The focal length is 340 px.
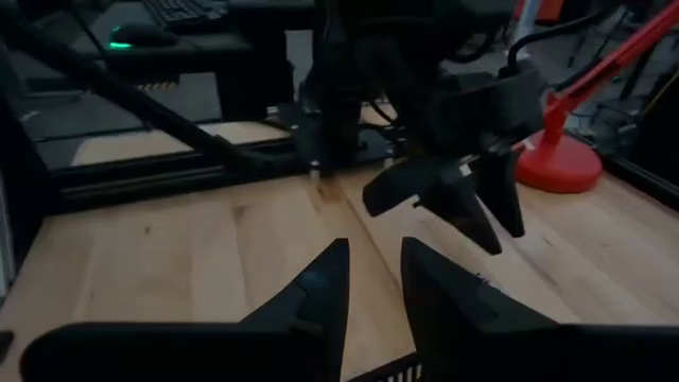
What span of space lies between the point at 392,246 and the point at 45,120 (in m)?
2.812

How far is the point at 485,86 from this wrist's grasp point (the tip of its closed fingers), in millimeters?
192

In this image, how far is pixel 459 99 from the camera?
266mm

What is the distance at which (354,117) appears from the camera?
446 millimetres

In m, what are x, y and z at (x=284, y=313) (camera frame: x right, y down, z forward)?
(-0.010, 0.021, 0.061)

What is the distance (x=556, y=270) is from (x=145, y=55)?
0.779 meters

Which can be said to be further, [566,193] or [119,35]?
[119,35]

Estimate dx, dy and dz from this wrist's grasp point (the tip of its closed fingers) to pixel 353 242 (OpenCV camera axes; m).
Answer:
(0.001, 0.034, 0.256)

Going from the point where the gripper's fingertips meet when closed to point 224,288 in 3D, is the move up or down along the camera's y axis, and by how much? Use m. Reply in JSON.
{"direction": "down", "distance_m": 0.068}

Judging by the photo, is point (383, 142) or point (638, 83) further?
point (638, 83)

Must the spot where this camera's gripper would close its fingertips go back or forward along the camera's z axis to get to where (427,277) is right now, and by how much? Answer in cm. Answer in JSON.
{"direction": "back", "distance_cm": 3.0}

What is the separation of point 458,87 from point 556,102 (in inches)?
10.80

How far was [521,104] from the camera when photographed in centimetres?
25.0

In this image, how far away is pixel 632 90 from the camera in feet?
9.178

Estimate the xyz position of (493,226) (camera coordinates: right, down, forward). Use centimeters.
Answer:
(17.1, 3.9, 39.1)

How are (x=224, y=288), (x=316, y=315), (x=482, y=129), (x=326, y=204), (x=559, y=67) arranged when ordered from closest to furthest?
(x=316, y=315), (x=482, y=129), (x=224, y=288), (x=326, y=204), (x=559, y=67)

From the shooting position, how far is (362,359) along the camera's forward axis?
0.864 ft

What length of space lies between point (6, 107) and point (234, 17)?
548 millimetres

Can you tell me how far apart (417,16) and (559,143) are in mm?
371

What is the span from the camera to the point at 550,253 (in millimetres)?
365

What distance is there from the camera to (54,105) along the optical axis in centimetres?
244.8

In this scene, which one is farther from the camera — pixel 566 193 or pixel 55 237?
pixel 566 193

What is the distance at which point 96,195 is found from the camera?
1.263ft

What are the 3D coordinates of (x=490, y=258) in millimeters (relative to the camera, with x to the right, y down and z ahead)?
(152, 68, 356)

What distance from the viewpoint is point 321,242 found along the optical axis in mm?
363

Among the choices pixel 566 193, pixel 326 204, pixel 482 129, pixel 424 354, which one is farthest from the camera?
pixel 566 193

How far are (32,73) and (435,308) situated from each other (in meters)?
3.721
